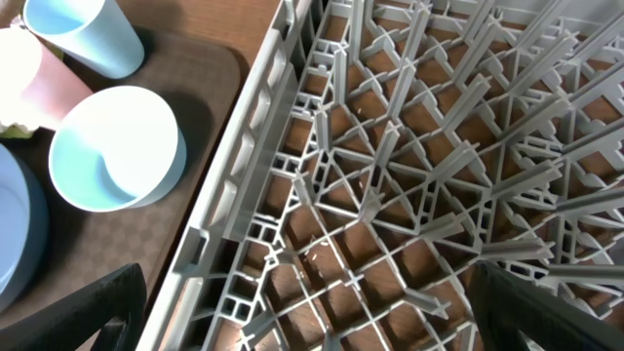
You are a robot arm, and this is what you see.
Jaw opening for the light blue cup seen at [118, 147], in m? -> Somewhere near 0.118 m.
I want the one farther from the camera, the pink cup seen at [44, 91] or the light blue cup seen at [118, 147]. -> Farther: the light blue cup
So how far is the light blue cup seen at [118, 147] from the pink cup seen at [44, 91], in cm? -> Looks like 7.7 cm.
